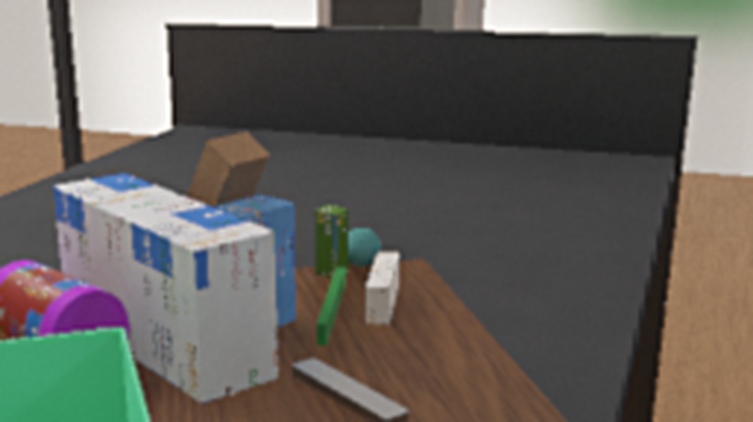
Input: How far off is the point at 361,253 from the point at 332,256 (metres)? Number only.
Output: 0.034
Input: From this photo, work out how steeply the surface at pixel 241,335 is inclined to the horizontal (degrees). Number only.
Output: 90
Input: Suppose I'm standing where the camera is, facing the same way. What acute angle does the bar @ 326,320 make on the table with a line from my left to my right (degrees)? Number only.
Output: 86
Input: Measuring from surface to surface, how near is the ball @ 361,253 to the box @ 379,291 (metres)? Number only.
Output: 0.044
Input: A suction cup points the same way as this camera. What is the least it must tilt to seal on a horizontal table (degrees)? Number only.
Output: 74
